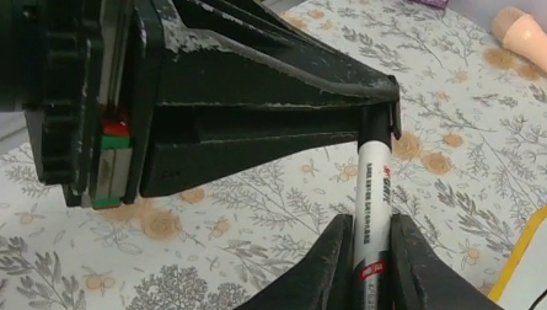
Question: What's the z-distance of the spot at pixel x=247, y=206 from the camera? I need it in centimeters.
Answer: 48.7 cm

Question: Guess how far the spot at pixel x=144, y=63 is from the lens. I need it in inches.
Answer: 5.1 in

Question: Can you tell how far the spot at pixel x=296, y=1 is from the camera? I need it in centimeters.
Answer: 71.8 cm

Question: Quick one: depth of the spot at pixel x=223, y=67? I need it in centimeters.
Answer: 13.9 cm

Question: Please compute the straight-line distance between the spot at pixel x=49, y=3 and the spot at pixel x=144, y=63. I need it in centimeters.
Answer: 2.3 cm

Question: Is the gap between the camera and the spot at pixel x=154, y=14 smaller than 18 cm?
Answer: Yep

